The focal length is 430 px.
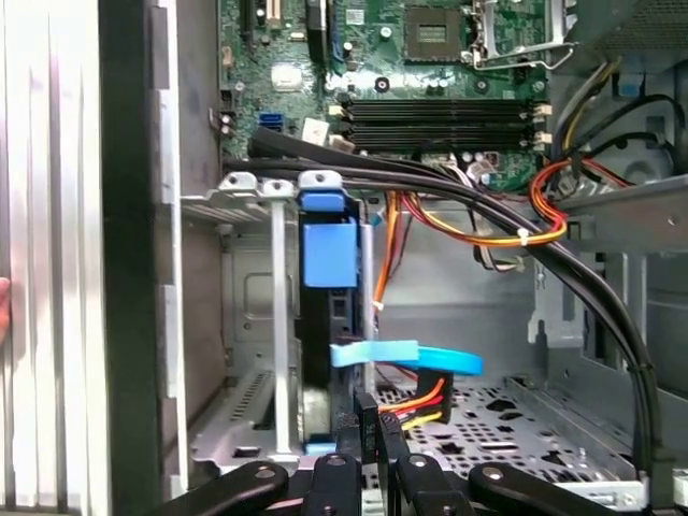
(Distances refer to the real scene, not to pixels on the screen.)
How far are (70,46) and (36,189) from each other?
11.5 centimetres

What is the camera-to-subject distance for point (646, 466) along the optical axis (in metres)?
0.178

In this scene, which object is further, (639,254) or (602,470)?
(639,254)

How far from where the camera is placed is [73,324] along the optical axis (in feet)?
1.097

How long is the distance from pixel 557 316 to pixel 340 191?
0.618 ft

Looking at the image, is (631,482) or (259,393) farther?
(259,393)

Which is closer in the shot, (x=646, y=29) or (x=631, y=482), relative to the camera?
(x=631, y=482)

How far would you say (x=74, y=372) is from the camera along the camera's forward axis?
0.336m

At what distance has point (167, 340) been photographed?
0.167 m

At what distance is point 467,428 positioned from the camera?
256 millimetres

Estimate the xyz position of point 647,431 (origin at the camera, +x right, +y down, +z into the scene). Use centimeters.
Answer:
(14.4, 8.0, 19.9)

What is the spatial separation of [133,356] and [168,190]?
6.5cm

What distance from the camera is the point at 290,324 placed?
18.6 centimetres

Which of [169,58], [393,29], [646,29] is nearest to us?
[169,58]

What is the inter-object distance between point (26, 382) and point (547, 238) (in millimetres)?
396

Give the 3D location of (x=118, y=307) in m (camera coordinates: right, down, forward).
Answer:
(-0.085, 0.017, 0.159)

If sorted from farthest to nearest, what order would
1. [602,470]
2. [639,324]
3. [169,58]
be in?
[639,324], [602,470], [169,58]

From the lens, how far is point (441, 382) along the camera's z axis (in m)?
0.182

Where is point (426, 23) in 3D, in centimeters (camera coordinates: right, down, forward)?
(6.1, -17.9, 31.5)

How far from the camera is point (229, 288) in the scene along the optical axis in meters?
0.331

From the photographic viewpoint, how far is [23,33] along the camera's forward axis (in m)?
0.329

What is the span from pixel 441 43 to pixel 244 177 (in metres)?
0.222
